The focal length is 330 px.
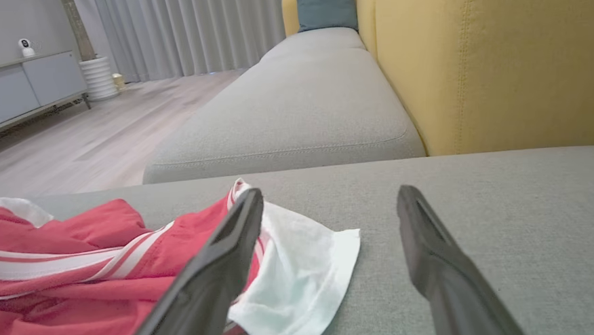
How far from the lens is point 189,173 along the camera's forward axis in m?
0.642

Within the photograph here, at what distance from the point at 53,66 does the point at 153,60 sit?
1303 millimetres

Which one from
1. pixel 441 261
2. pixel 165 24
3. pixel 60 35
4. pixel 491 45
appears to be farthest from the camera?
pixel 165 24

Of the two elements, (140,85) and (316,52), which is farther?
(140,85)

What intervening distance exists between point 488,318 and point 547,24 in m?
0.514

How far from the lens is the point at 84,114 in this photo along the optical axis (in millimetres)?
2818

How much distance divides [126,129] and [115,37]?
217.8cm

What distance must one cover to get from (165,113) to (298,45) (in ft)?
3.741

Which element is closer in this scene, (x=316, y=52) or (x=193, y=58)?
(x=316, y=52)

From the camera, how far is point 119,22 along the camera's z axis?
371.8 cm

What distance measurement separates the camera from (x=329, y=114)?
67.2 cm

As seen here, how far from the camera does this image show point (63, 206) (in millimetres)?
468

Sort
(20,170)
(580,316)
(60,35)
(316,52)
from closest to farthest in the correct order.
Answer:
1. (580,316)
2. (316,52)
3. (20,170)
4. (60,35)

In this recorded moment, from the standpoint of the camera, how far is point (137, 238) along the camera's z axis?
26.7 cm

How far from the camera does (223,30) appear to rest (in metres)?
3.622

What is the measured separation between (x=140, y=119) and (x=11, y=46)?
50.74 inches

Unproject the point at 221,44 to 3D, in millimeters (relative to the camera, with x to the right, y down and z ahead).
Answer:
(-807, -1321, 3686)

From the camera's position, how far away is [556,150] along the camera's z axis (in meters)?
0.407

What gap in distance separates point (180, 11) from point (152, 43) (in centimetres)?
48.5

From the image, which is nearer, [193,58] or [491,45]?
[491,45]

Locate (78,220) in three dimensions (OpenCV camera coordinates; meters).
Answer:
(-0.192, 0.047, 0.306)

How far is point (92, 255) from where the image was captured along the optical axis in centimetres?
26.3

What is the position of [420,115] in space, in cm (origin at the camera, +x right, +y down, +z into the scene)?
(25.3, -10.6, 66.8)
